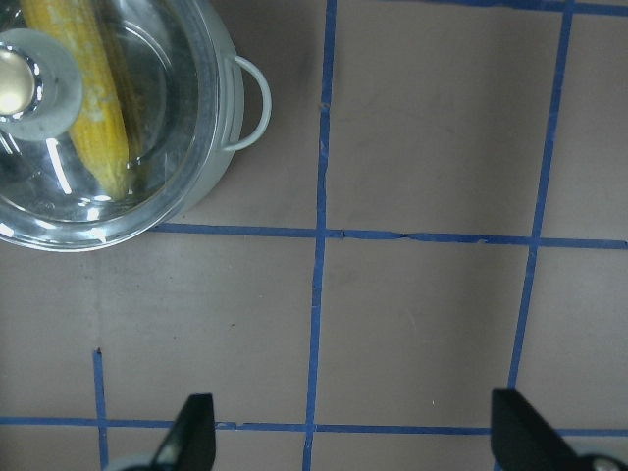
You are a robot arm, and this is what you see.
Could you tell me how far to the left or right the lid seen at (110, 83) is from the fingers? Round it. -> left: 19 centimetres
How far in front of the end effector tip, along its axis, is the pot handle? Round it. -> 20 centimetres
State the lateral offset of the pot handle with respect to the gripper tips. Round it. -> left: 5 centimetres
The corn seen at (99, 132), left of the hand or right of it? -> left
How far ahead along the tool axis is the lid seen at (110, 83) from the TCP? Round it. -> 24 centimetres
